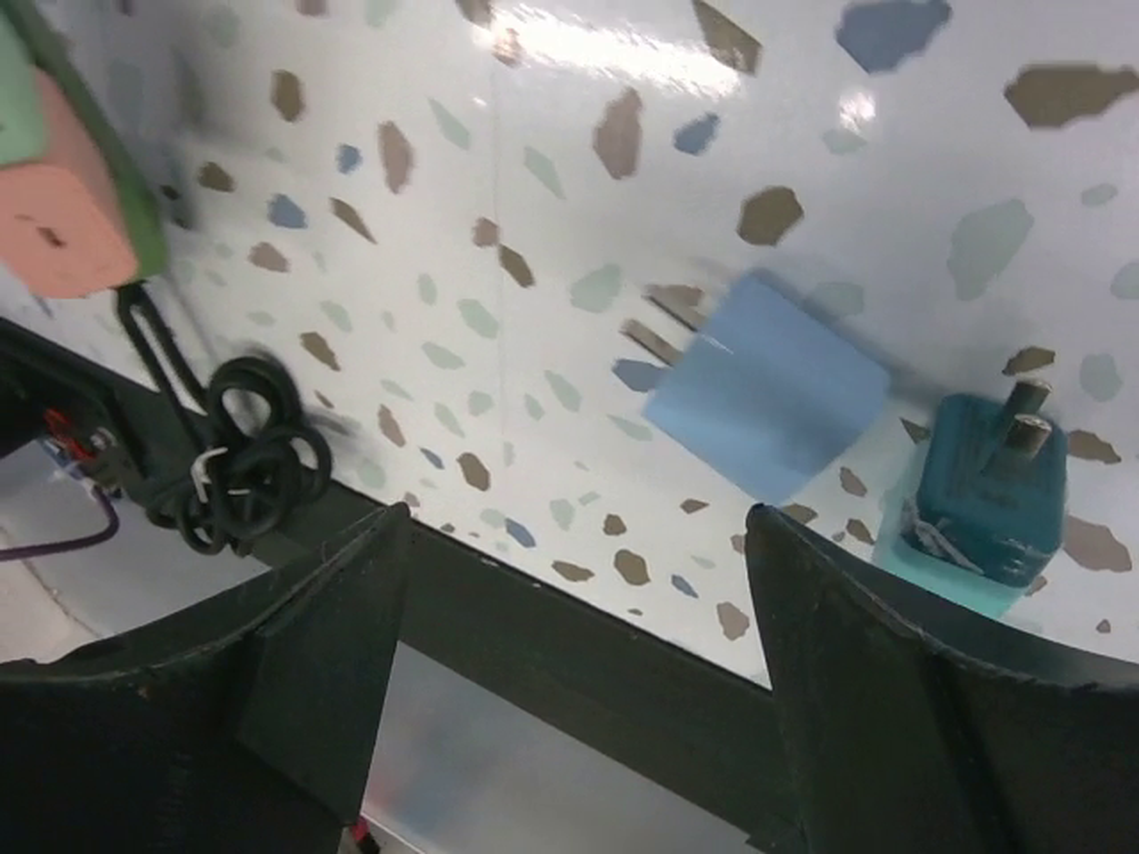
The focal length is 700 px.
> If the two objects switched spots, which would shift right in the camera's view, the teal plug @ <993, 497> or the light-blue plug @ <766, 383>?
the light-blue plug
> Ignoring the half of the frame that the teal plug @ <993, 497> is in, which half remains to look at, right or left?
left
